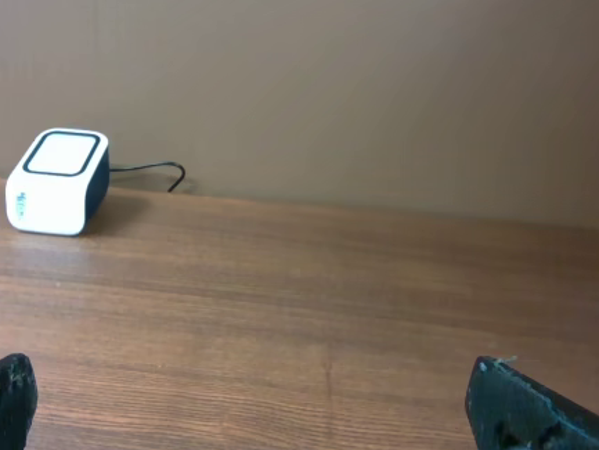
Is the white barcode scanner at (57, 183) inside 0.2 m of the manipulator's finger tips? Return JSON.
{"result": false}
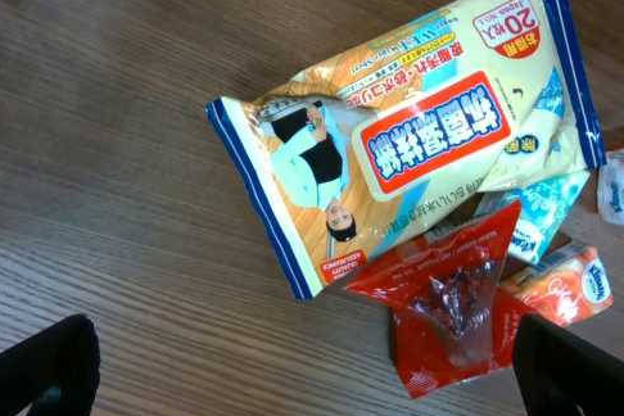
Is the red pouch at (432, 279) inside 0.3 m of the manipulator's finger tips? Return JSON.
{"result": true}
